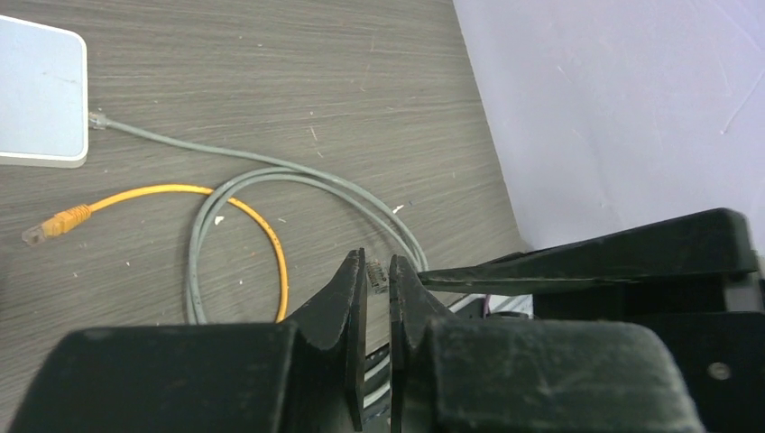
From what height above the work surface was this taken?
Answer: 37.6 centimetres
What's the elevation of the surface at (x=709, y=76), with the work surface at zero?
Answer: 30.6 centimetres
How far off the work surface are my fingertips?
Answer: 26.0 centimetres
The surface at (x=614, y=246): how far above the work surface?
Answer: 32.0 centimetres
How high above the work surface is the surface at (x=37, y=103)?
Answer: 2.4 centimetres
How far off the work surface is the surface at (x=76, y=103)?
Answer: 2.4 centimetres
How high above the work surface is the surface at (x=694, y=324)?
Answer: 33.9 centimetres
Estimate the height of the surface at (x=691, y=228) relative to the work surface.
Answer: 34.4 centimetres
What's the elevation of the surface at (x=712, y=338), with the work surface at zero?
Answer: 34.3 centimetres
